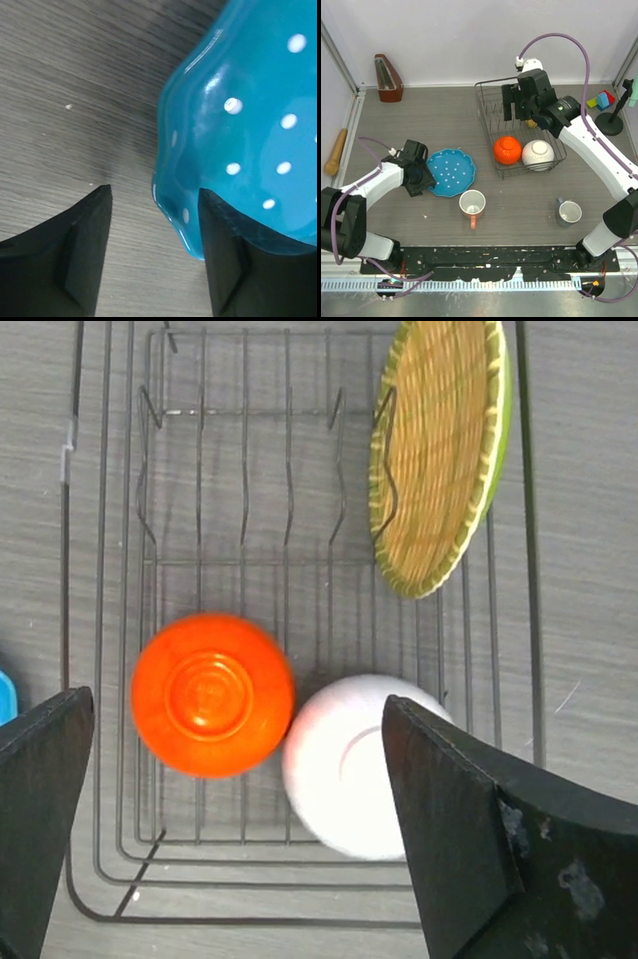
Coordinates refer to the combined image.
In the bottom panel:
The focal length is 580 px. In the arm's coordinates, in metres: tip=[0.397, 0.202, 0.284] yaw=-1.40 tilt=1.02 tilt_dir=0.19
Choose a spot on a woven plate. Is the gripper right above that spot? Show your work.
Woven plate: pixel (437, 455)
Going straight down, the gripper lands at: (249, 714)
Error right in the picture ≈ 0.102 m
Error up in the picture ≈ 0.140 m
Picture right, in the arm's axes = (cos(yaw), sin(yaw)) = (cos(-1.40), sin(-1.40)) = (0.170, -0.985)
Picture up, in the arm's axes = (-sin(yaw), cos(yaw)) = (0.985, 0.170)
Move = error right × picture right + error up × picture up = 0.102 × (0.170, -0.985) + 0.140 × (0.985, 0.170) = (0.155, -0.077) m
Target = tip + move = (0.397, 0.202) + (0.155, -0.077) = (0.552, 0.125) m
Length of the move = √(0.155² + (-0.077)²) = 0.173 m
Lined up (within 0.02 m)? 0.173 ≥ 0.02, so no
